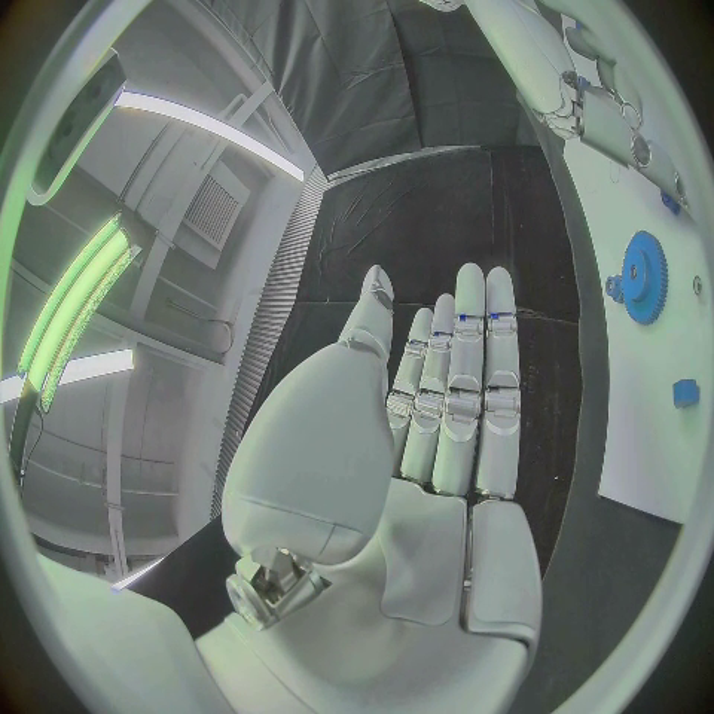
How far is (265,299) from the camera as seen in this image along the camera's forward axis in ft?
4.827

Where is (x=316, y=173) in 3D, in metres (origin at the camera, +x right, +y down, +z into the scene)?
(-0.423, -1.425, 1.607)

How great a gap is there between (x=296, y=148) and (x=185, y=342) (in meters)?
2.285

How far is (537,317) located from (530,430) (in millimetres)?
285

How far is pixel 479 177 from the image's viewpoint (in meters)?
0.716

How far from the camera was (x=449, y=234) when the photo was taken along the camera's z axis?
29.34 inches

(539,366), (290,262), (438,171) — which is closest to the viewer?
(539,366)

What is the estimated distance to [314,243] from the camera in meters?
1.261

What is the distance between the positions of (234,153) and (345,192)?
175.7cm

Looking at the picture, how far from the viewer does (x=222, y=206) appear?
1.695m

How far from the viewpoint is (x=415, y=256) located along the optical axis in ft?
2.669

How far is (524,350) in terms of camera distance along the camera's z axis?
503mm

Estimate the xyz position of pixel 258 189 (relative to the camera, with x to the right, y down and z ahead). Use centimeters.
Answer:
(-127.1, -169.3, 200.5)

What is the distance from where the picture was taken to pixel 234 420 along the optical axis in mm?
1342

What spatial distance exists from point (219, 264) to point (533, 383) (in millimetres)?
2527

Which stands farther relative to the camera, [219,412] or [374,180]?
[219,412]
